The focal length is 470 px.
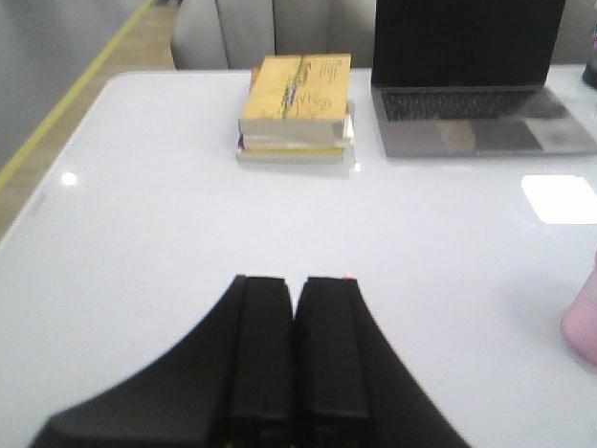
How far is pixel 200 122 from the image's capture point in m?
0.749

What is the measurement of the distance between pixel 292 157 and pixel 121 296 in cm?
29.4

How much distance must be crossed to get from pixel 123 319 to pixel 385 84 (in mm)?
574

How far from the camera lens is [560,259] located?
20.58 inches

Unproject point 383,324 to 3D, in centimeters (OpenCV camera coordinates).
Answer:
(8.3, 9.8, 46.6)

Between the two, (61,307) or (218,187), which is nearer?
(61,307)

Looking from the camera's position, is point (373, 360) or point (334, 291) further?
point (334, 291)

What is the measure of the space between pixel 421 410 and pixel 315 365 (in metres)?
0.019

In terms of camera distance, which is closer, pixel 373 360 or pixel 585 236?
pixel 373 360

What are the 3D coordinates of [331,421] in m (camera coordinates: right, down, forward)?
(0.005, 0.030, 0.072)

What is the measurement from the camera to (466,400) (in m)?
0.409

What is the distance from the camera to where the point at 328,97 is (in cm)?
66.4

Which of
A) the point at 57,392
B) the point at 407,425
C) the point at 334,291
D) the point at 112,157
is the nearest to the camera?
the point at 407,425

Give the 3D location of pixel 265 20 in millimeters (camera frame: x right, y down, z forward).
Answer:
(-79, -486, 1106)

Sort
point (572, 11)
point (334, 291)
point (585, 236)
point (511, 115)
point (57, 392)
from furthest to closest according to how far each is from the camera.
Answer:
point (572, 11) → point (511, 115) → point (585, 236) → point (57, 392) → point (334, 291)

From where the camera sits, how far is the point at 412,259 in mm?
526

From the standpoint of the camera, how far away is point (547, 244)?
0.540m

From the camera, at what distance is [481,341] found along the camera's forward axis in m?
0.451

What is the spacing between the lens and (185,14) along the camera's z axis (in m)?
1.004

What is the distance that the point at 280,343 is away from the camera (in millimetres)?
91

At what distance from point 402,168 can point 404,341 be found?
0.275 meters

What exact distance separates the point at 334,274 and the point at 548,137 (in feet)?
1.339

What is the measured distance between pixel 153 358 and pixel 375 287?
23.0cm
